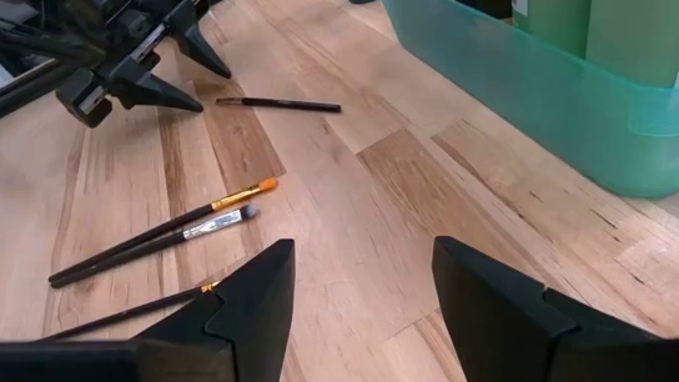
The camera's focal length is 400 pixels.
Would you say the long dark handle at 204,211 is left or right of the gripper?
Left
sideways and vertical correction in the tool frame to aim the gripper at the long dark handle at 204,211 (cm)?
9.8 centimeters left / 5.9 centimeters down
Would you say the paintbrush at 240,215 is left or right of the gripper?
Left
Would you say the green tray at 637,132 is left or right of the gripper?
Right
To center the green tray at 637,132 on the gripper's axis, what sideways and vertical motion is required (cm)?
10.3 centimeters right / 2.1 centimeters up
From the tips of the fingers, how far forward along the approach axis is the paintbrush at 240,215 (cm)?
About 14.0 centimeters
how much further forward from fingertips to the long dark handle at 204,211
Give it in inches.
About 6.1 inches
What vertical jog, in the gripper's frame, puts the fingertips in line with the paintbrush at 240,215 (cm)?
5.5 centimeters down
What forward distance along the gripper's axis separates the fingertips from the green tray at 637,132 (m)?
About 0.051 meters
